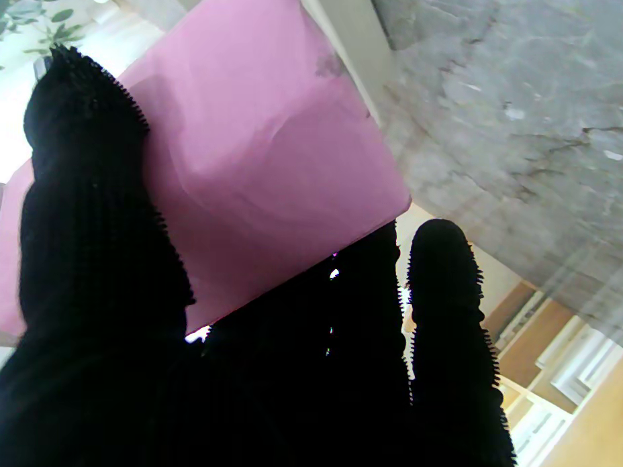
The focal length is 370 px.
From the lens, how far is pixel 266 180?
0.082m

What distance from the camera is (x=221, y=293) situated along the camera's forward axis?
101 millimetres

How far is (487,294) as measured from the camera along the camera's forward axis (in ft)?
1.377

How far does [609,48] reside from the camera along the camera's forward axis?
139 mm

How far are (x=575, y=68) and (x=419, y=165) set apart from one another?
20.6cm

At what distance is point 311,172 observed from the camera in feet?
0.274

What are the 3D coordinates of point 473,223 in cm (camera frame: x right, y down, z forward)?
(16.6, -1.0, 39.0)

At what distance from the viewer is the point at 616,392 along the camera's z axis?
1.182ft

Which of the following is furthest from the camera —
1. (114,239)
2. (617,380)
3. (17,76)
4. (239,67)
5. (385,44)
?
(17,76)

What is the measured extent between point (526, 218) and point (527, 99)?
0.133m

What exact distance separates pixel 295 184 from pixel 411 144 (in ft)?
0.906

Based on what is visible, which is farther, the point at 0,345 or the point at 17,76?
the point at 17,76

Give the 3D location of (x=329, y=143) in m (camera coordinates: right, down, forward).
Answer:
(0.004, -0.020, 0.080)

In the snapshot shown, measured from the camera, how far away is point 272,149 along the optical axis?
78 mm

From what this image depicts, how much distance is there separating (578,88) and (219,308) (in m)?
0.172

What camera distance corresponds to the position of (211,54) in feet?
0.280

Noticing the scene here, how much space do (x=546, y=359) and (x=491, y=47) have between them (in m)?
0.330

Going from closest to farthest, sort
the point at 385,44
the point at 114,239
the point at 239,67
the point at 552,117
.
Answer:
the point at 114,239, the point at 239,67, the point at 552,117, the point at 385,44

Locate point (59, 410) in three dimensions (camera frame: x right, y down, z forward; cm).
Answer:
(-3.4, 2.4, 4.6)

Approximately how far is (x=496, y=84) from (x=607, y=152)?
0.198 feet

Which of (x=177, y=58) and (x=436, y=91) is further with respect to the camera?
(x=436, y=91)

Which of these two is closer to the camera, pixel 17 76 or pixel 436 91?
pixel 436 91

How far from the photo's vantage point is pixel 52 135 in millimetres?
68
